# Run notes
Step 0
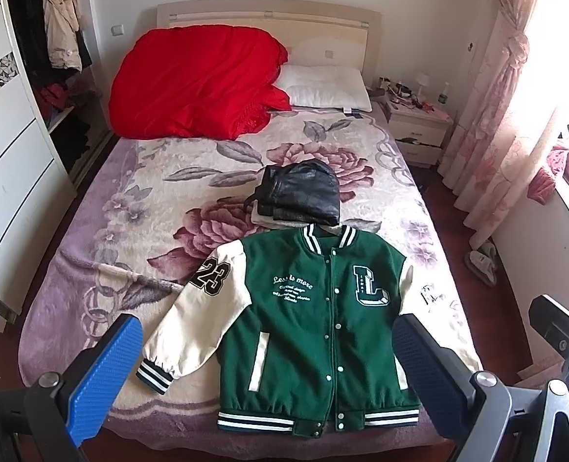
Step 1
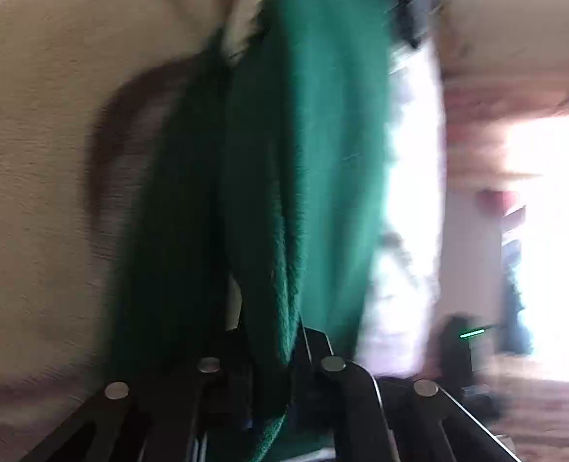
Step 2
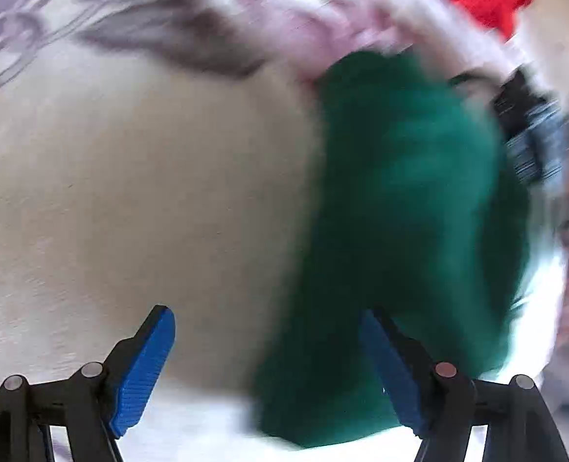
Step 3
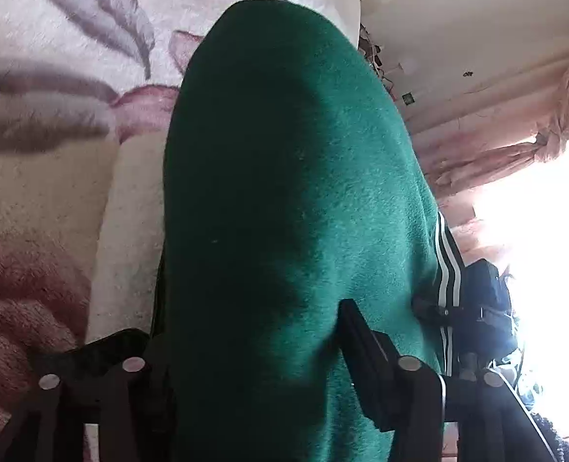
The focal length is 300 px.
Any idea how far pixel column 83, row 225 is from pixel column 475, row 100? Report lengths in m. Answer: Close to 1.480 meters.
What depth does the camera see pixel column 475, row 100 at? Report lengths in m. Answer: The camera is 1.086 meters from pixel column 475, row 100.
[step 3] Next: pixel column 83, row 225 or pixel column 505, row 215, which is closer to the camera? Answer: That's pixel column 83, row 225.
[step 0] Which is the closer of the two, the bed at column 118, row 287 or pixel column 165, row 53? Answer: the bed at column 118, row 287
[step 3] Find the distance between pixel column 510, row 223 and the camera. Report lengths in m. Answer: I'd say 0.907 meters.
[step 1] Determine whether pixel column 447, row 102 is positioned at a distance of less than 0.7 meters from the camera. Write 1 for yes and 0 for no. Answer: 0
